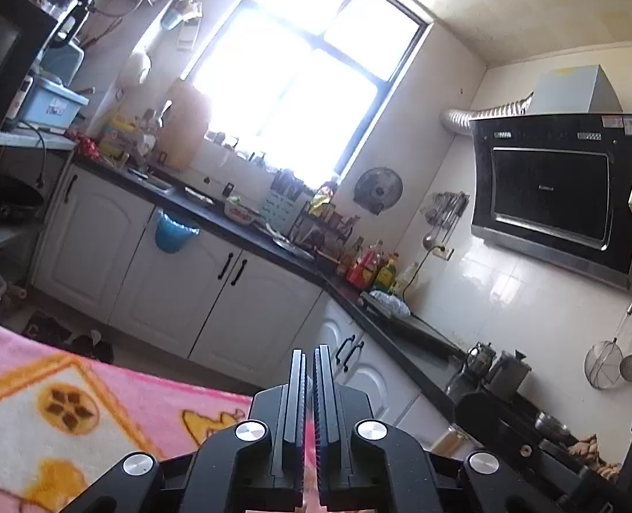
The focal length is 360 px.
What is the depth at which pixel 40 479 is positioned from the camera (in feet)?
0.76

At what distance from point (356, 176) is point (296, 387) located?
2101mm

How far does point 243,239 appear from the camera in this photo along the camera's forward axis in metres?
1.46

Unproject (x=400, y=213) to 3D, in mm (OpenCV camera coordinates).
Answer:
(537, -277, 2223)

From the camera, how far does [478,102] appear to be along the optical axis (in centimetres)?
219.7

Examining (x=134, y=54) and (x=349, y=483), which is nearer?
(x=349, y=483)

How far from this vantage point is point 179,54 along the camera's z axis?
165.0cm

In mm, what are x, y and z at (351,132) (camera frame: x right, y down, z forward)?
(231, -788, 2176)

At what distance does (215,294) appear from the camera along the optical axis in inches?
57.99

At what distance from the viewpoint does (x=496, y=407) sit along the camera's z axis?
0.441 ft

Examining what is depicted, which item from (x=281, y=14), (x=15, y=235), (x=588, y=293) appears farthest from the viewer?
(x=281, y=14)

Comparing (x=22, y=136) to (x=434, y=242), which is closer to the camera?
(x=22, y=136)

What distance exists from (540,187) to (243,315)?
4.512ft

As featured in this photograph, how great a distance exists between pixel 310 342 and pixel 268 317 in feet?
0.72

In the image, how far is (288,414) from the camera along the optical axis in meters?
0.09

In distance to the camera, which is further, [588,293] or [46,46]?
[588,293]

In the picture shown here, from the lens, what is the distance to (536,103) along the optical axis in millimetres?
1231

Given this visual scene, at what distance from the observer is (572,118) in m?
0.96

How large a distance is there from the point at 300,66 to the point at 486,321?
1.77m

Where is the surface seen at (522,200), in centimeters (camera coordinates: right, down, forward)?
(87.8, -25.1, 132.6)

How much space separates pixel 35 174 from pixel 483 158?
2.00 m

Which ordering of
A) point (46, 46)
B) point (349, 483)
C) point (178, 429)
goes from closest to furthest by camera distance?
point (349, 483)
point (178, 429)
point (46, 46)

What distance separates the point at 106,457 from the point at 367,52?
248.1 centimetres
